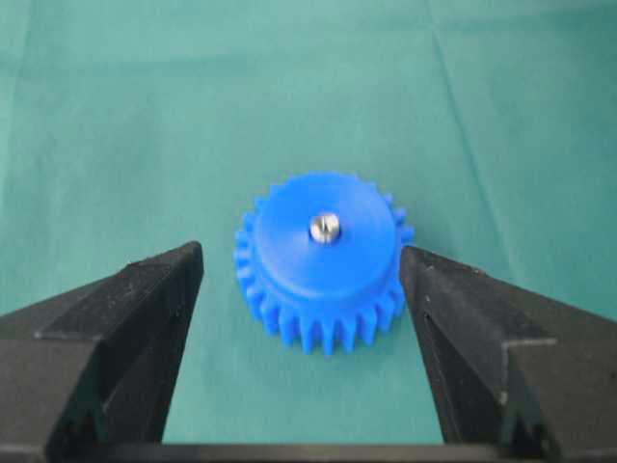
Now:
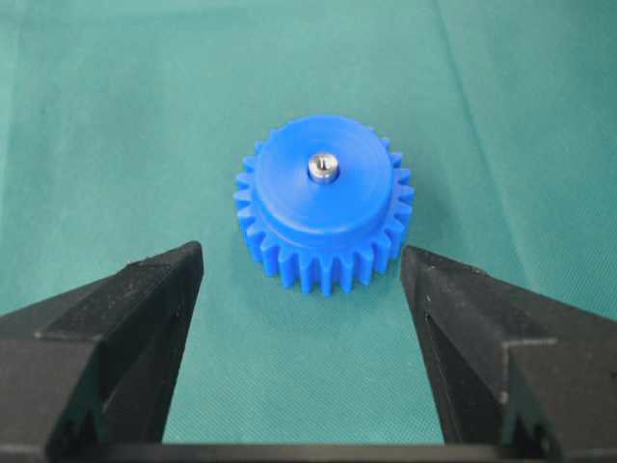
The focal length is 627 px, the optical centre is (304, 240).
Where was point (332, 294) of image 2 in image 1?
[333, 355]
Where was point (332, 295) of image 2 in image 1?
[333, 356]
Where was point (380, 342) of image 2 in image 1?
[383, 406]
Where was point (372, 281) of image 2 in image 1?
[375, 342]
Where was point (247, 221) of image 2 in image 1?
[246, 281]
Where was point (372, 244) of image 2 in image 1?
[375, 306]
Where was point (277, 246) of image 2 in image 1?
[277, 308]
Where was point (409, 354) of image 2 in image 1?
[413, 419]
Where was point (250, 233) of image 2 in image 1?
[249, 294]
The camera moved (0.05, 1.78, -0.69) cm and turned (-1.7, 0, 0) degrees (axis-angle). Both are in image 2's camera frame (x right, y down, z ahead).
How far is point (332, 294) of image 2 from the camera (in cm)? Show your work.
Same point in image 1: (333, 355)
Lens distortion: small
Without the rotation = (333, 355) rotated by (1.7, 0, 0) degrees = (333, 336)
Parallax in y = 336 - 294 = 42 px
Pixels from centre = 336 - 240 = 96 px
Depth = (focal length * move down - pixels from centre * move ahead) / parallax = (627 * 1.78 - 96 * (-0.69)) / 42 = (1116.06 - (-66.24)) / 42 = 1182.3 / 42 = 28.1 cm
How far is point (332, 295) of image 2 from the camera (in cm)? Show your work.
Same point in image 1: (333, 356)
Lens distortion: small
Without the rotation = (333, 356) rotated by (1.7, 0, 0) degrees = (333, 337)
Parallax in y = 337 - 295 = 42 px
Pixels from centre = 337 - 240 = 97 px
Depth = (focal length * move down - pixels from centre * move ahead) / parallax = (627 * 1.78 - 97 * (-0.69)) / 42 = (1116.06 - (-66.93)) / 42 = 1182.99 / 42 = 28.2 cm
